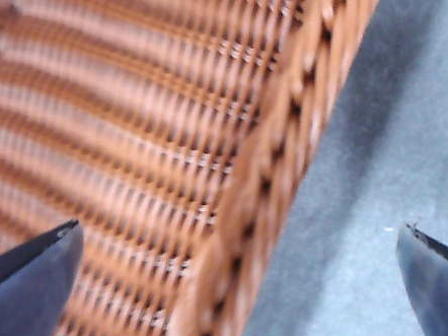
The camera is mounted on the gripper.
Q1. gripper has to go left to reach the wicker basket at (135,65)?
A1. yes

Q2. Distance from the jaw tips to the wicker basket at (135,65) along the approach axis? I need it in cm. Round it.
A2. approx. 8 cm

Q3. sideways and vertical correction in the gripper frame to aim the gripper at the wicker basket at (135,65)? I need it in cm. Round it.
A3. left by 5 cm / up by 3 cm

